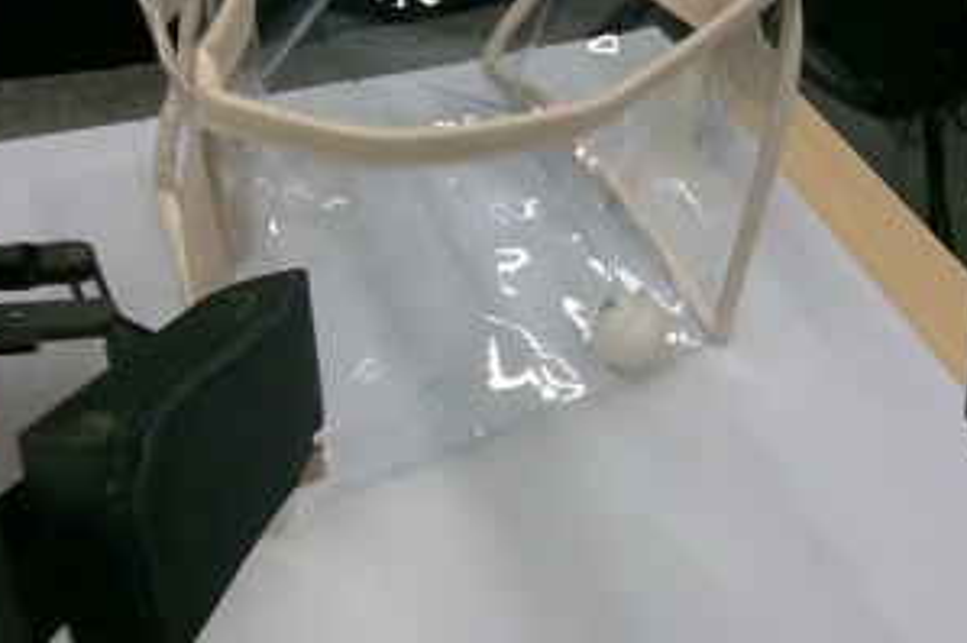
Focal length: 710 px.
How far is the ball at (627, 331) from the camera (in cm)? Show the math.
Actual span ≈ 3.9 cm
Edge pixels: (593, 331), (671, 331)
Span in pixels = 671 - 593 = 78 px
Distance = focal length · actual span / span in pixels = 710 · 3.9 / 78 = 35.5 cm
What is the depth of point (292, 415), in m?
0.081
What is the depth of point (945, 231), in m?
1.384
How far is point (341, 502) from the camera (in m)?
0.307
